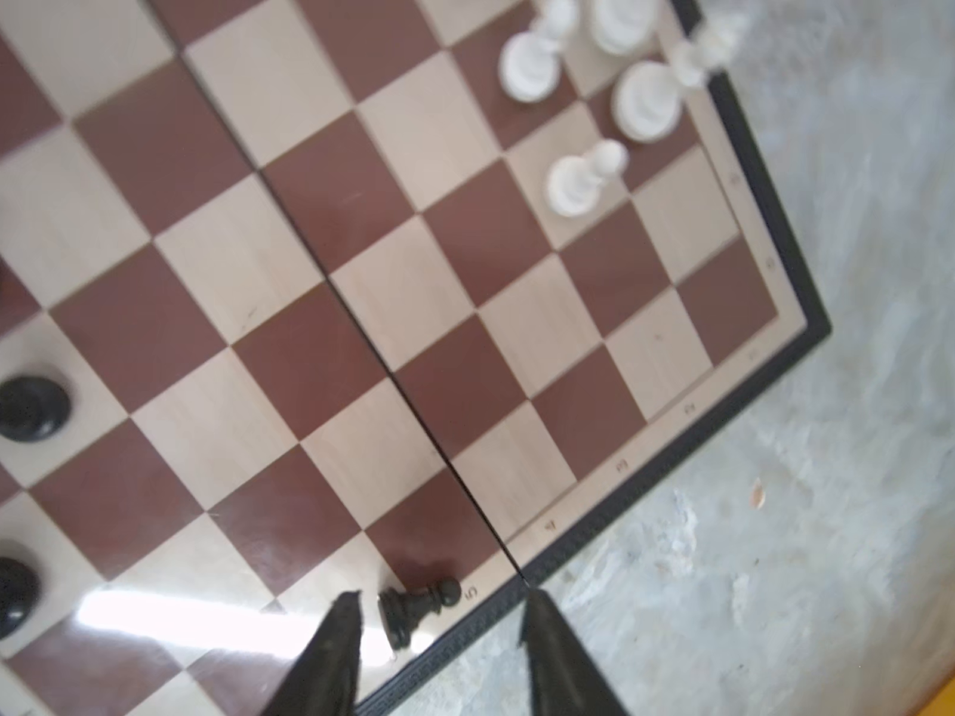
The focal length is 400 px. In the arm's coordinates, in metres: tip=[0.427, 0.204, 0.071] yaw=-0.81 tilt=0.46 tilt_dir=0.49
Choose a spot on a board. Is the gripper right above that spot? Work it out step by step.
Board: at (384, 374)
Going straight down, the gripper lands at: (422, 555)
Error right in the picture ≈ -0.012 m
Error up in the picture ≈ 0.053 m
Picture right, in the arm's axes = (cos(yaw), sin(yaw)) = (cos(-0.81), sin(-0.81)) = (0.689, -0.724)
Picture up, in the arm's axes = (-sin(yaw), cos(yaw)) = (0.724, 0.689)
Move = error right × picture right + error up × picture up = -0.012 × (0.689, -0.724) + 0.053 × (0.724, 0.689) = (0.030, 0.045) m
Goal = tip + move = (0.427, 0.204) + (0.030, 0.045) = (0.457, 0.249) m
Length of the move = √(0.030² + 0.045²) = 0.054 m
Lined up (within 0.02 m)? 0.054 ≥ 0.02, so no
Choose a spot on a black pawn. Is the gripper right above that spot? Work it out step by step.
Black pawn: at (404, 610)
Going straight down, the gripper lands at: (422, 555)
Error right in the picture ≈ -0.006 m
Error up in the picture ≈ -0.012 m
Picture right, in the arm's axes = (cos(yaw), sin(yaw)) = (cos(-0.81), sin(-0.81)) = (0.689, -0.724)
Picture up, in the arm's axes = (-sin(yaw), cos(yaw)) = (0.724, 0.689)
Move = error right × picture right + error up × picture up = -0.006 × (0.689, -0.724) + (-0.012) × (0.724, 0.689) = (-0.013, -0.004) m
Goal = tip + move = (0.427, 0.204) + (-0.013, -0.004) = (0.414, 0.200) m
Length of the move = √((-0.013)² + (-0.004)²) = 0.014 m
Lined up (within 0.02 m)? 0.014 < 0.02, so yes
